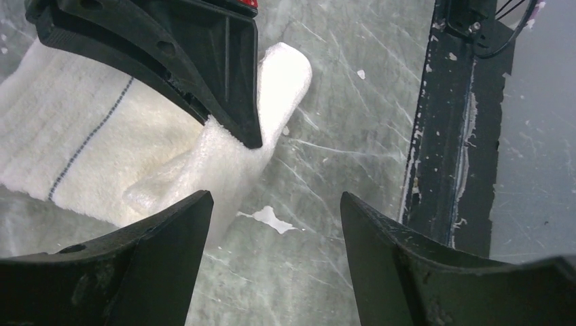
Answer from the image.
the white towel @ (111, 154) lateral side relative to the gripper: left
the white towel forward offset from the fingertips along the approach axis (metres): 0.052
